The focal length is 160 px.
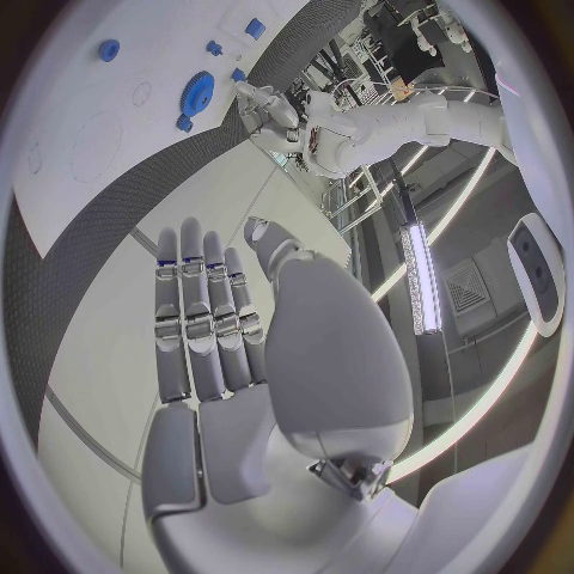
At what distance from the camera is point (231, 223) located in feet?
4.429

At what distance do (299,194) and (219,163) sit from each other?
77.5 cm

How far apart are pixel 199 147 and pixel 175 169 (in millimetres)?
80

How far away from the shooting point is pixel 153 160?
0.192 m

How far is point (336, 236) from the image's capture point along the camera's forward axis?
5.481 ft

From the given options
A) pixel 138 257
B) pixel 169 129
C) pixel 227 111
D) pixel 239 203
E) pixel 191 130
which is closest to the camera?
pixel 169 129

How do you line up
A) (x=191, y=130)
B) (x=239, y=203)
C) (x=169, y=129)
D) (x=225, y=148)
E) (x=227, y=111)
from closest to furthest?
(x=169, y=129), (x=191, y=130), (x=227, y=111), (x=225, y=148), (x=239, y=203)

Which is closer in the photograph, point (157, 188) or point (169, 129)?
point (169, 129)

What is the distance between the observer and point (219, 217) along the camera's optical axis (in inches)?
50.74

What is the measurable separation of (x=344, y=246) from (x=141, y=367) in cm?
212.7

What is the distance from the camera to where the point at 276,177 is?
4.540 ft

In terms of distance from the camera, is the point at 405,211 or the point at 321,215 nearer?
the point at 405,211

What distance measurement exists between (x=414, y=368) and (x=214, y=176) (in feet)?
10.134

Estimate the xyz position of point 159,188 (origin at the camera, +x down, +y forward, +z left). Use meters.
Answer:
(-0.175, 0.272, 0.270)

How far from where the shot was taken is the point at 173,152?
234 millimetres

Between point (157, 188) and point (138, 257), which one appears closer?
point (157, 188)

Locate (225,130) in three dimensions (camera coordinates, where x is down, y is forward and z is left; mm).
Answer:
(-365, 371, 164)

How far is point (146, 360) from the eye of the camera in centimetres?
94.0

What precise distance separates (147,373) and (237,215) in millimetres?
1302

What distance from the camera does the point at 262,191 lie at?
4.550ft

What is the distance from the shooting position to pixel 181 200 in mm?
1096

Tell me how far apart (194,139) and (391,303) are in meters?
3.014

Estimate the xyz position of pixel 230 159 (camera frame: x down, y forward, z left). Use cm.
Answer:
(-91.4, 123.4, 46.2)
